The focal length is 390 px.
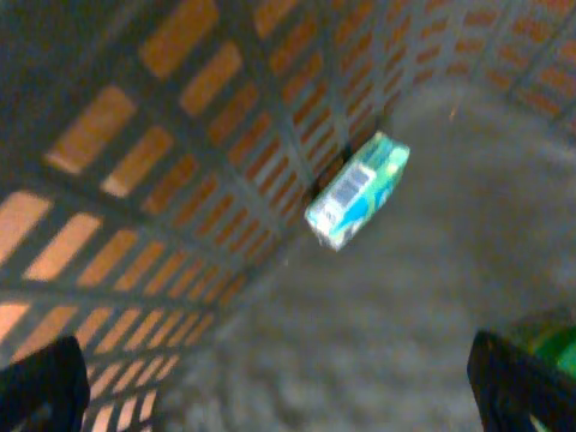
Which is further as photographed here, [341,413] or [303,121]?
[341,413]

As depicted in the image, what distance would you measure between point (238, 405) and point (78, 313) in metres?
0.170

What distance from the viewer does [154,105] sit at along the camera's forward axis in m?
0.116

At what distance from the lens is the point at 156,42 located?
0.103 m

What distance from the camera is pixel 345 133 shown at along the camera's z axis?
0.251 m

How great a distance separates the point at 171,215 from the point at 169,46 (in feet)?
0.235

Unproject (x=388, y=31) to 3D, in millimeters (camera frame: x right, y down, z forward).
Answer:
(52, -97, 205)

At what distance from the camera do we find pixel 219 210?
0.189 meters

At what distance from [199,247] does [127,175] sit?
77 mm

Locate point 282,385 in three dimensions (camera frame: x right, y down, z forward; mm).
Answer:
(-4, 122, 280)

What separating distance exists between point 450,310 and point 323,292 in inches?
3.49

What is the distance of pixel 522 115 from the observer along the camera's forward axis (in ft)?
0.924

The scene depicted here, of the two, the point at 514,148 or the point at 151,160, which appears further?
the point at 514,148

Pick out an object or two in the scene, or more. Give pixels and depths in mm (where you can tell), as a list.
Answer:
- small teal box [359, 190]: 243 mm
- dark mesh basket [256, 133]

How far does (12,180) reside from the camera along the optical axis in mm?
95

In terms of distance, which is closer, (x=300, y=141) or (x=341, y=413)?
(x=300, y=141)

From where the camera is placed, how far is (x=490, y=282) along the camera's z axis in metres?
0.270

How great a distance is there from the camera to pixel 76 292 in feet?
0.467
